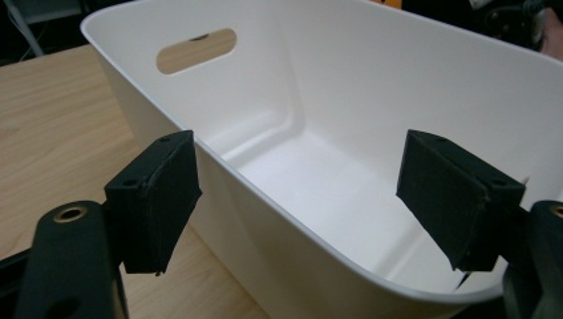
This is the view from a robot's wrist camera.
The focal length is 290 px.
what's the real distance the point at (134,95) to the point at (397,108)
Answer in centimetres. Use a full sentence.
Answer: The 3D distance between the point at (134,95) and the point at (397,108) comes to 20.6cm.
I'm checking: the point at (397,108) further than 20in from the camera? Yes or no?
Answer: No
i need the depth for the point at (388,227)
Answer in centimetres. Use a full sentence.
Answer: The camera is separated from the point at (388,227) by 24.4cm.
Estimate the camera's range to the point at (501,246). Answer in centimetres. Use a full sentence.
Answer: The distance between the lens and the point at (501,246) is 7.1cm.
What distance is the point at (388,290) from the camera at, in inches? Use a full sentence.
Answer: From where the picture was taken, the point at (388,290) is about 2.7in away.
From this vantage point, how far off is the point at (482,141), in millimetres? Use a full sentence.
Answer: Along the camera's viewing axis, the point at (482,141) is 217mm out.
